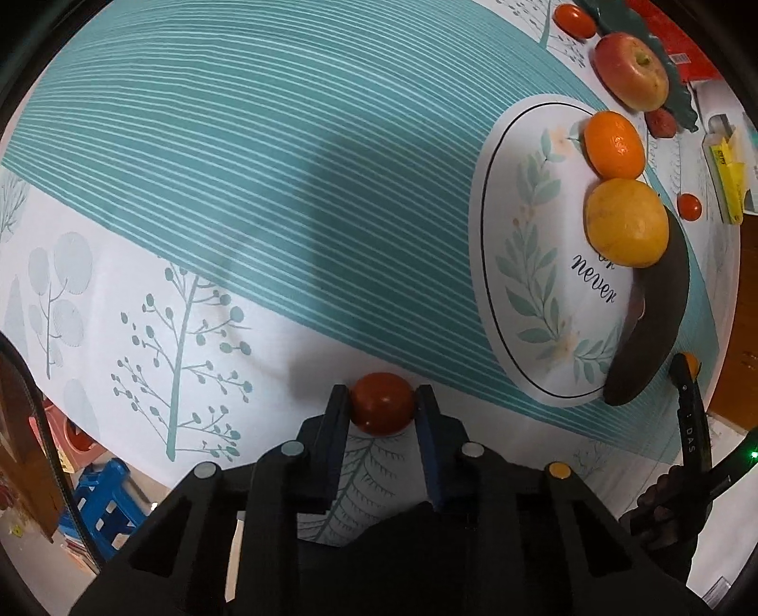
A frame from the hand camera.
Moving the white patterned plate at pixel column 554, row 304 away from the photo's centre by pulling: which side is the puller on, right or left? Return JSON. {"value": "right"}
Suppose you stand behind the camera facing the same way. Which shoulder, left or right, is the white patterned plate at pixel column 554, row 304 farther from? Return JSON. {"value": "left"}
